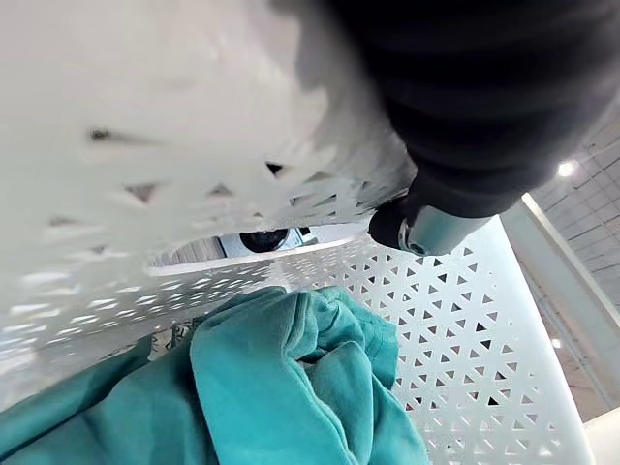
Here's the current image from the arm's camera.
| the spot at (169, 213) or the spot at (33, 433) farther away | the spot at (33, 433) |
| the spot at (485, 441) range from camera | 18.2 centimeters |
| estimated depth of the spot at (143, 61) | 3.3 centimeters |
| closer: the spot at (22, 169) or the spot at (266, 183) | the spot at (22, 169) |
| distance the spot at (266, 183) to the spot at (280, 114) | 1.7 centimeters |
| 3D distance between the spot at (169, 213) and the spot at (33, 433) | 8.8 centimeters |
